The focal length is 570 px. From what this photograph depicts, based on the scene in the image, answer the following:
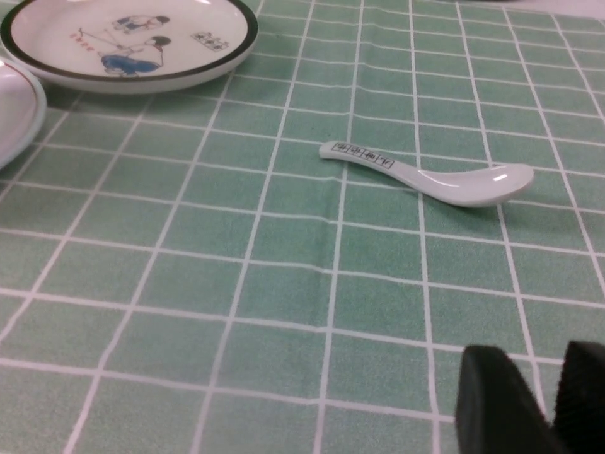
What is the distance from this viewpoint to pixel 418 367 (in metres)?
0.26

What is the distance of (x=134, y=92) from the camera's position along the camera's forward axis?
40.0 cm

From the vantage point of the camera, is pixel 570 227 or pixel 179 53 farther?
pixel 179 53

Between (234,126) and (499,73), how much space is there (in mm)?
239

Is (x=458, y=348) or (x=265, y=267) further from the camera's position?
(x=265, y=267)

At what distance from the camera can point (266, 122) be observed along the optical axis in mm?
411

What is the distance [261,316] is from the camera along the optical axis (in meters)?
0.28

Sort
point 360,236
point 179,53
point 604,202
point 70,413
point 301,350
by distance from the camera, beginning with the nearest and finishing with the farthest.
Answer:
point 70,413, point 301,350, point 360,236, point 604,202, point 179,53

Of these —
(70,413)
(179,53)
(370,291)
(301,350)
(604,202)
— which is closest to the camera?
(70,413)

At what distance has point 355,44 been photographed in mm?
510

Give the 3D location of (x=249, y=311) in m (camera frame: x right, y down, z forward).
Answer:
(-0.026, 0.042, 0.285)

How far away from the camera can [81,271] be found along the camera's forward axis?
0.30 meters

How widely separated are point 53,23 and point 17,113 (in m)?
0.14

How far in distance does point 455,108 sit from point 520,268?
17.0 centimetres

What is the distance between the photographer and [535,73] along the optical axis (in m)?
0.49

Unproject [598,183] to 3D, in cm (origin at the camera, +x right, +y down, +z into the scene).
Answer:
(20.0, -2.9, 38.0)

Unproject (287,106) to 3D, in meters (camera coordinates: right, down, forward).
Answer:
(-0.011, -0.089, 0.427)

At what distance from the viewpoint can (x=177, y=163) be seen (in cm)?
36.9

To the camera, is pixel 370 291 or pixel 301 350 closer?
pixel 301 350

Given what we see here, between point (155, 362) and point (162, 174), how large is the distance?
13.8 centimetres

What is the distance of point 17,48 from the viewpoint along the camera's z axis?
1.371ft

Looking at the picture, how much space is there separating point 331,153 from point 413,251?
0.09 metres

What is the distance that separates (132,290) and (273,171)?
123 millimetres
